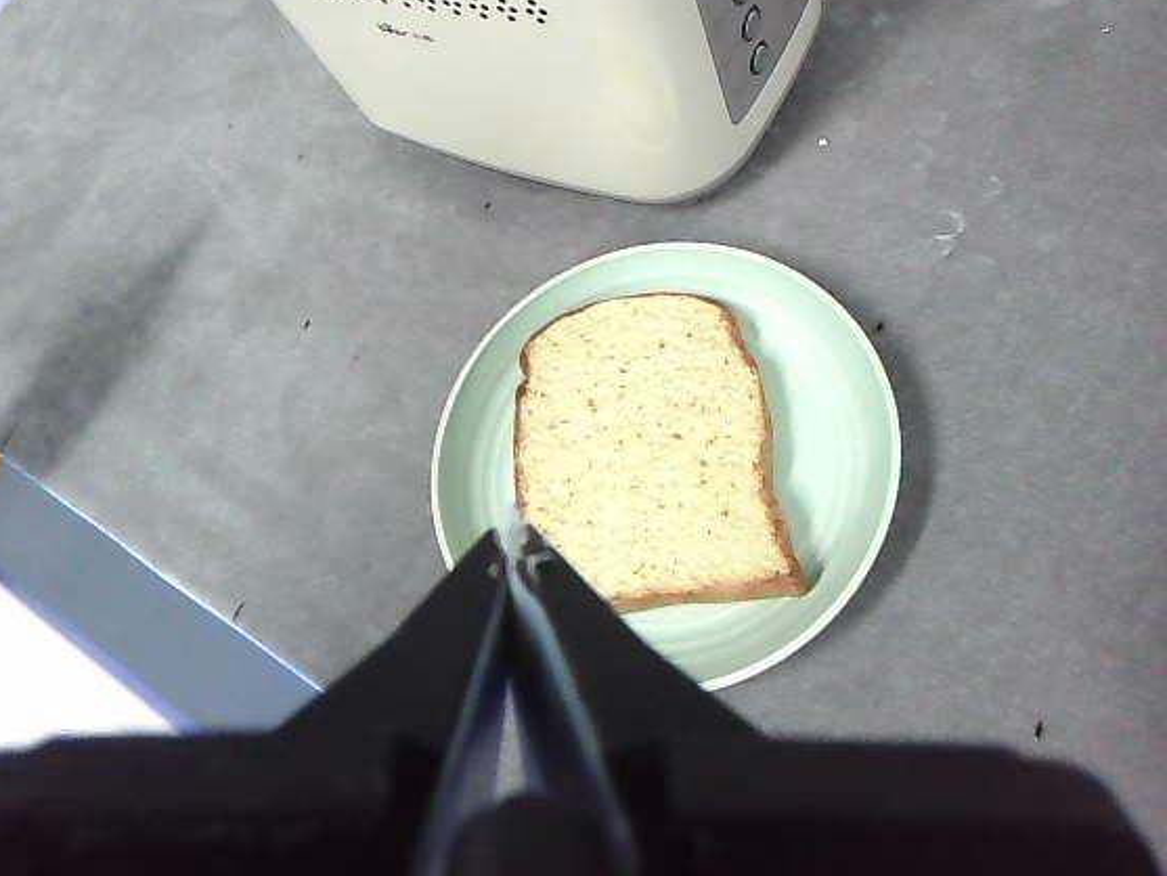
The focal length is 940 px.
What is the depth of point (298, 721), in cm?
7.9
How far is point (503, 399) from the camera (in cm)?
44.7
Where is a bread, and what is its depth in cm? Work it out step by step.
Location: (644, 426)
Edges: (517, 489), (770, 431)
Size in the image = sqrt((770 - 517)^2 + (489 - 431)^2) = 260 px
Real size ≈ 11.1 cm
Distance = focal length * real size / size in the image = 940 * 11.1 / 260 = 40.1 cm
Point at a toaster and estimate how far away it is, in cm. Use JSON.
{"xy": [577, 28], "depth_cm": 35.8}
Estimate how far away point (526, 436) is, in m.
0.427
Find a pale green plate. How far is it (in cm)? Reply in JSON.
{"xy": [828, 395], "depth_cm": 40.0}
